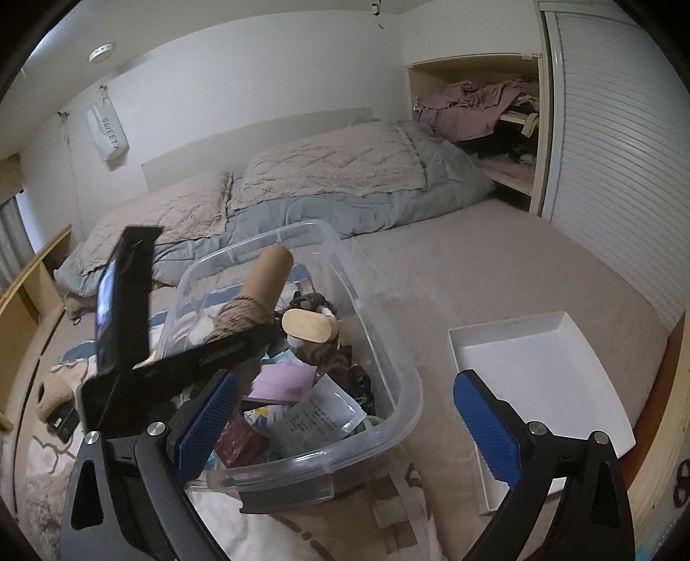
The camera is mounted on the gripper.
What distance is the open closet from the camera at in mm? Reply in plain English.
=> Approximately 749 millimeters.
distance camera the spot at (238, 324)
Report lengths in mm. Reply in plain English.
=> Roughly 213 millimeters.
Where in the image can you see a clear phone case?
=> I don't see a clear phone case.
